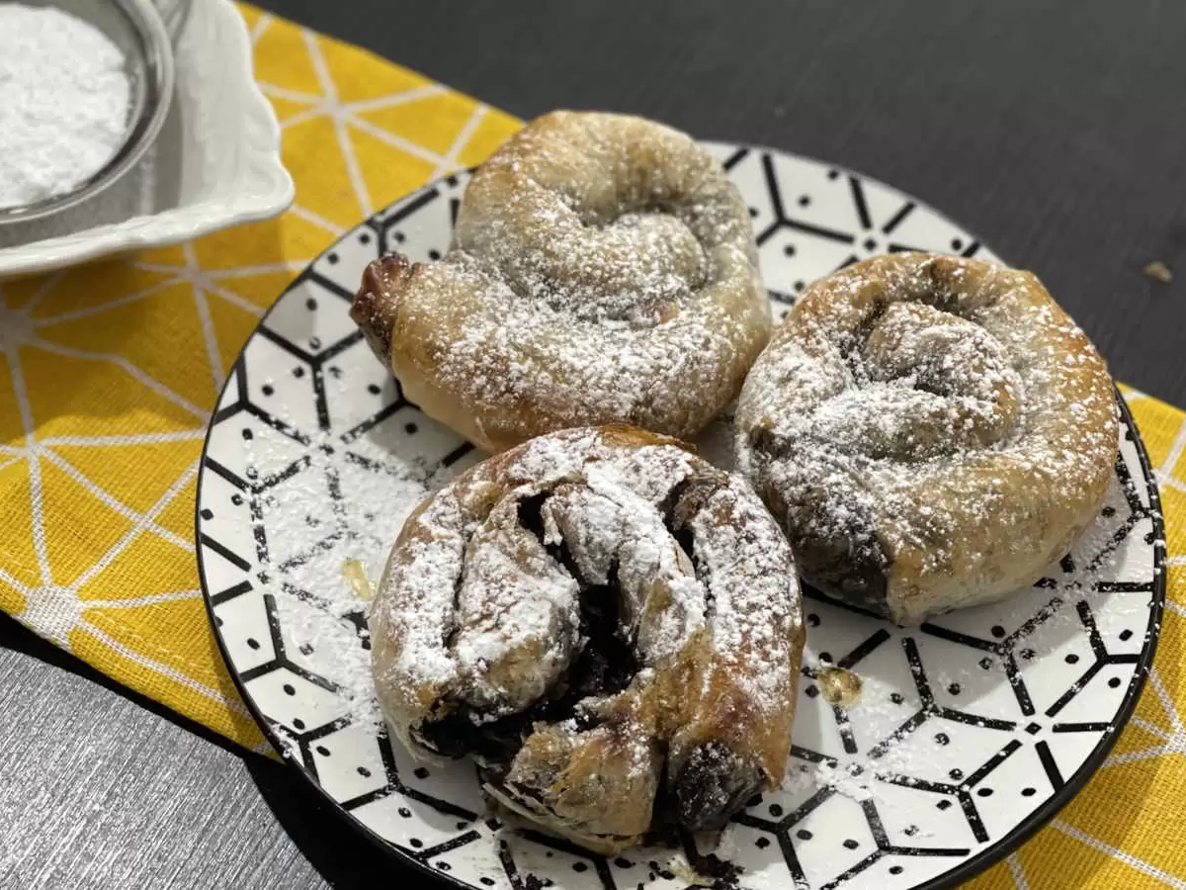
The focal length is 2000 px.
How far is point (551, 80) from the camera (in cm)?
58.6
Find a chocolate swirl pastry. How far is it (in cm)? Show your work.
Position in the image: (594, 635)
Edges: (395, 547), (791, 721)
Span in pixels = sqrt((791 - 395)^2 + (721 - 547)^2) = 433 px
Physical span ≈ 8.8 cm
Distance = focal length * physical span / span in pixels = 2000 * 8.8 / 433 = 40.6 cm
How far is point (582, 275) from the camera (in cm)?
45.9
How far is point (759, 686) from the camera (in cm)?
40.1
